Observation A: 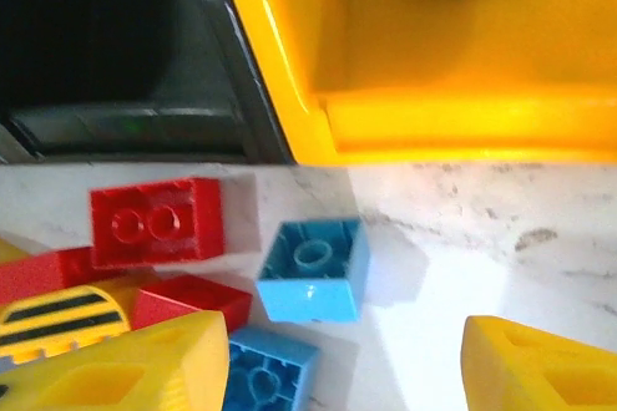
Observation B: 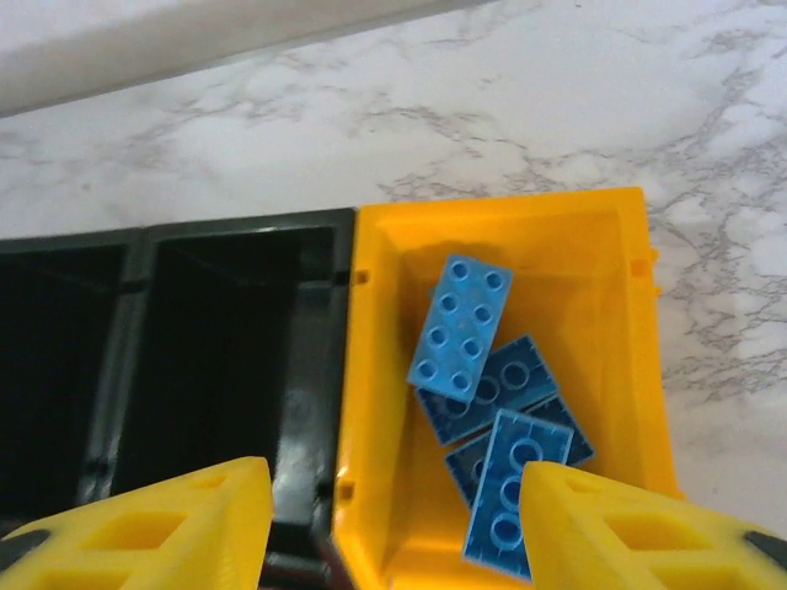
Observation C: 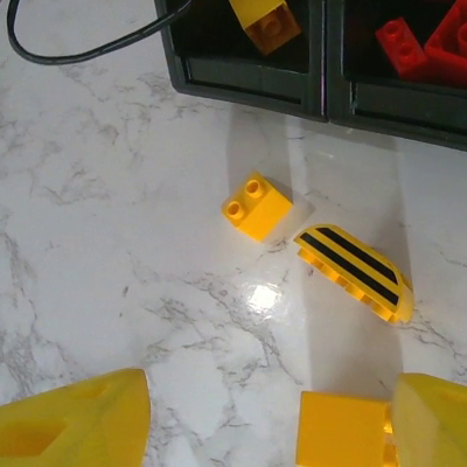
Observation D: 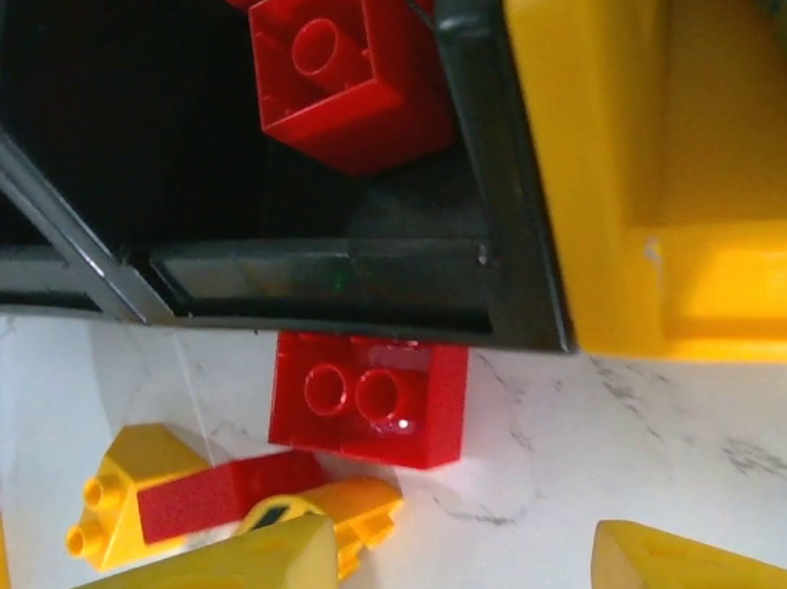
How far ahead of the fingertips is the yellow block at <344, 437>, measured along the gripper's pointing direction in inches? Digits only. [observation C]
2.8
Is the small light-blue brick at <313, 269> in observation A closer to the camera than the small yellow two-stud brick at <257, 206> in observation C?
yes
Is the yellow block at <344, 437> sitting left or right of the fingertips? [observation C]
right
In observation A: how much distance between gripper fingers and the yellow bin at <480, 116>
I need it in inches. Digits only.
3.0
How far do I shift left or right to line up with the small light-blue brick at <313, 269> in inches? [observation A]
0.4 to the left
